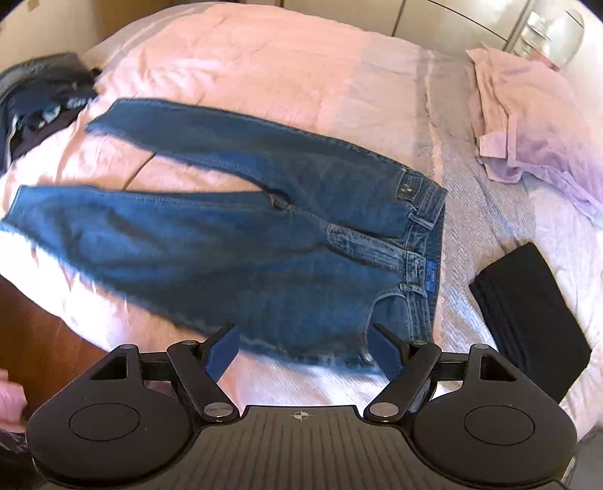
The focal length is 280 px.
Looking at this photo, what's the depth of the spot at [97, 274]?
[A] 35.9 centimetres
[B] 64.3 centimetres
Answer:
[A] 35.9 centimetres
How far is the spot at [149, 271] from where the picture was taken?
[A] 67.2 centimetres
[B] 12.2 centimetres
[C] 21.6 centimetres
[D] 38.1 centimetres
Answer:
[D] 38.1 centimetres
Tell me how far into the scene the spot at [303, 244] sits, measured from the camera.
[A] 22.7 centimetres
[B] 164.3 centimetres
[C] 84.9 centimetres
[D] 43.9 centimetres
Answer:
[D] 43.9 centimetres
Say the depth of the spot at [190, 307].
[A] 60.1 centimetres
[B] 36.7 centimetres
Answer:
[B] 36.7 centimetres
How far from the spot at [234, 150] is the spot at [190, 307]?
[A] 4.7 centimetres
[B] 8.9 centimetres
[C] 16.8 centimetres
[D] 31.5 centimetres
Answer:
[D] 31.5 centimetres
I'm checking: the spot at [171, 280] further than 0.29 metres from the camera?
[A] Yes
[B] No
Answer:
[A] Yes
